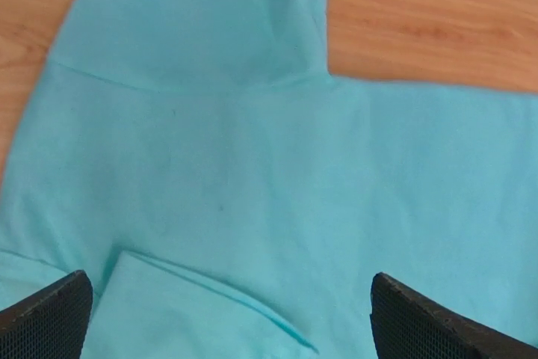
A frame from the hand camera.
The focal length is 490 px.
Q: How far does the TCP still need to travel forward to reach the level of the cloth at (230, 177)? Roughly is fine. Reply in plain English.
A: About 6 inches along the axis.
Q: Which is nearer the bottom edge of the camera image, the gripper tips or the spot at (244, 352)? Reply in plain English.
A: The spot at (244, 352) is nearer the bottom of the camera image than the gripper tips.
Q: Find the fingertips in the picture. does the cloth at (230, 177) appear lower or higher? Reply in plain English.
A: The cloth at (230, 177) is higher in the picture.
